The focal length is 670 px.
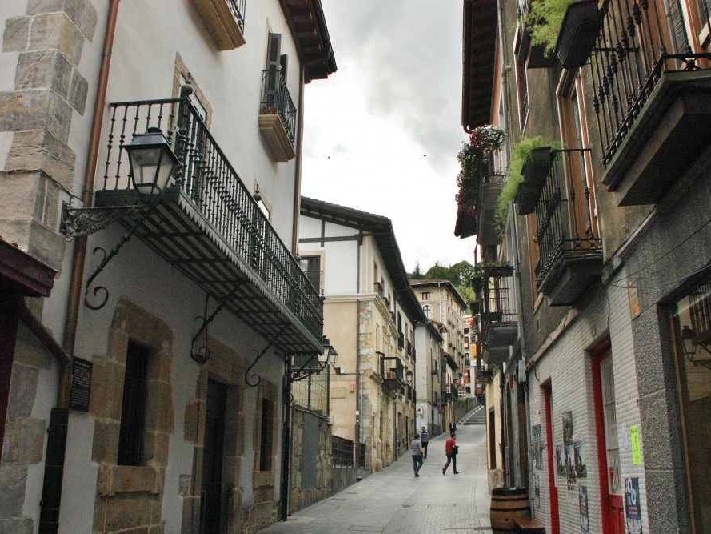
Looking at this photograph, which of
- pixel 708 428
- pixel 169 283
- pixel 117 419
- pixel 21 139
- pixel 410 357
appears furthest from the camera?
pixel 410 357

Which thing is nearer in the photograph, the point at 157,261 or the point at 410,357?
the point at 157,261

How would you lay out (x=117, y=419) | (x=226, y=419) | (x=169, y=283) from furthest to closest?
(x=226, y=419), (x=169, y=283), (x=117, y=419)

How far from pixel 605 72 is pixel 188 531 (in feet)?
22.3

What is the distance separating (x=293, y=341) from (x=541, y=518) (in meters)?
4.99

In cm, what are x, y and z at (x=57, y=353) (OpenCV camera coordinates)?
(-244, 71, 546)

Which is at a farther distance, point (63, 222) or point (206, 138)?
point (206, 138)

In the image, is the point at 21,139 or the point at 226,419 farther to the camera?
the point at 226,419

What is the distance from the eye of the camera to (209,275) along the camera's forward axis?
328 inches

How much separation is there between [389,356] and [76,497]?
2216cm

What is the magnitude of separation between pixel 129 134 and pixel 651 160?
4.99 metres

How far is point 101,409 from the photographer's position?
6213 mm

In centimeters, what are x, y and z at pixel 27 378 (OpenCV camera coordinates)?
(-252, 85, 513)

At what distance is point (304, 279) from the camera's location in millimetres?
11984

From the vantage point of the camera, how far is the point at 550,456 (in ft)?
32.4

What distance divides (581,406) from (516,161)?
115 inches

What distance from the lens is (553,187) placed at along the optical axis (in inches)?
296

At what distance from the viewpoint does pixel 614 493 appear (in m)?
6.65

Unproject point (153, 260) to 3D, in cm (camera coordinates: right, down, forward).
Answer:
(-225, -7, 746)

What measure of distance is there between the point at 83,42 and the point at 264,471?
7.80 meters

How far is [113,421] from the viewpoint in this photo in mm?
6413

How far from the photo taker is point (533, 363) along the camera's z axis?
11.2 meters

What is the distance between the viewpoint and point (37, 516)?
5204 mm
